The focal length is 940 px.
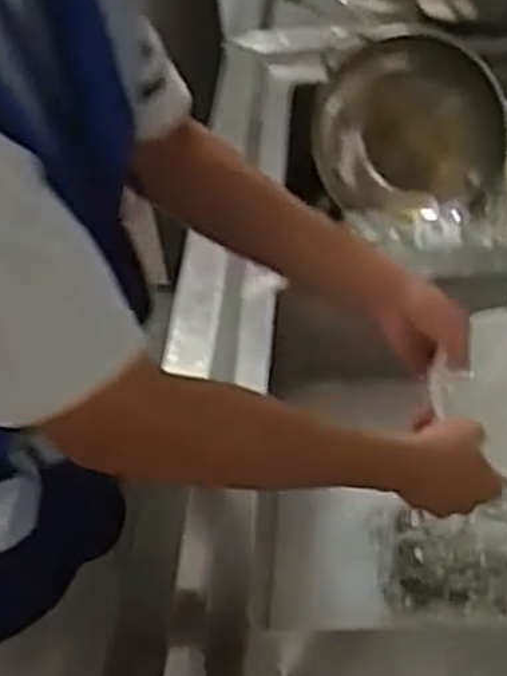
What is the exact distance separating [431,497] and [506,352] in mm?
152

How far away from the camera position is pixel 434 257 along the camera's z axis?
949 millimetres

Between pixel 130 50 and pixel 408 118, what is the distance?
2.126ft

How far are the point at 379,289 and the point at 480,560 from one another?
28.0 cm

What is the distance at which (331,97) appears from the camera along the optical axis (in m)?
1.250

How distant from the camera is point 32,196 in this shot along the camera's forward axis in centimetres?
44.8

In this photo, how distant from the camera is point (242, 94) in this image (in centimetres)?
138.9

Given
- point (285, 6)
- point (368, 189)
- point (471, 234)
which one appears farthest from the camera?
point (285, 6)

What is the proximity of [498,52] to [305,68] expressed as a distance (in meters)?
0.258

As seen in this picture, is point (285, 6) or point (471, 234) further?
point (285, 6)

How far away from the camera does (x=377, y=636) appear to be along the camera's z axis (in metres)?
0.628

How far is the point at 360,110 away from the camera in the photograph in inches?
50.16

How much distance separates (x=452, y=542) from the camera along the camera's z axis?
34.11 inches

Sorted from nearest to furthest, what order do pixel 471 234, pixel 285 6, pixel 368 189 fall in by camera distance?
pixel 471 234 < pixel 368 189 < pixel 285 6

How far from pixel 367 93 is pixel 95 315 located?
84.9 cm

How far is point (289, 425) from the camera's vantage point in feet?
1.867

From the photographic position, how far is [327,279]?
0.770m

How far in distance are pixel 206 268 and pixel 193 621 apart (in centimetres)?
33.5

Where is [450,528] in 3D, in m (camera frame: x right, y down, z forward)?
(0.189, 0.183, 0.880)

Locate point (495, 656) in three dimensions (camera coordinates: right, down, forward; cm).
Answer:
(16.2, 21.3, 60.3)

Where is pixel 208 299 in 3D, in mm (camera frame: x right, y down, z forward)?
(-42, -36, 898)

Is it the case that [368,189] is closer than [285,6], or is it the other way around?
[368,189]
